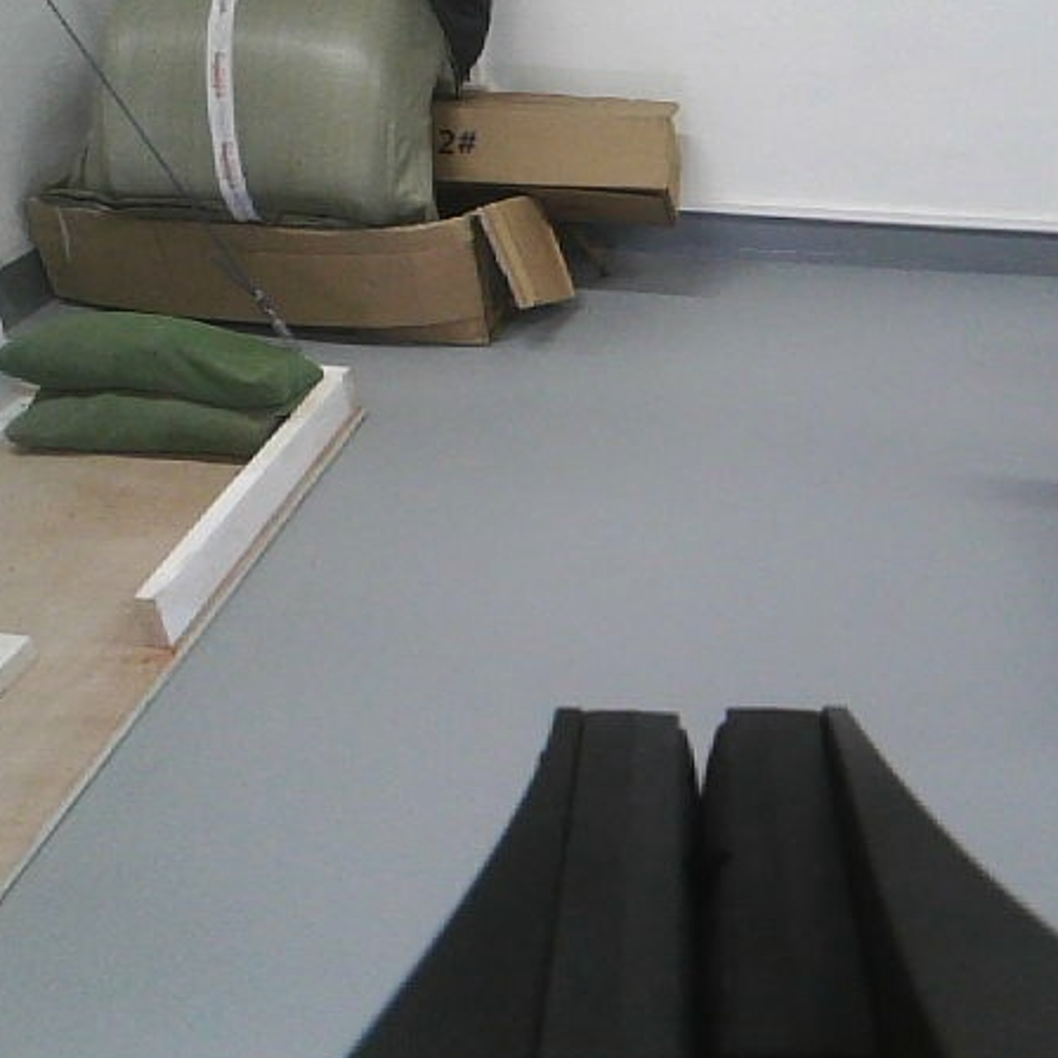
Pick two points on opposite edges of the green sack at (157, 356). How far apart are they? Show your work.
True span ~ 12.4 cm
Opposite edges: (154, 393), (161, 318)
Span in the image = sqrt((161 - 154)**2 + (393 - 318)**2) = 75 px
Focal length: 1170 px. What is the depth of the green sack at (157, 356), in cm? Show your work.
Distance = focal length * true span / span in the image = 1170 * 12.4 / 75 = 193.4 cm
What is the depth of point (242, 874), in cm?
123.0
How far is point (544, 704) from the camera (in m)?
1.452
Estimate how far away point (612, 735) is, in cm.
12.3
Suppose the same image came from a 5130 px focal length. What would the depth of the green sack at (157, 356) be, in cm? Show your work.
Distance = focal length * true span / span in the image = 5130 * 12.4 / 75 = 848.2 cm
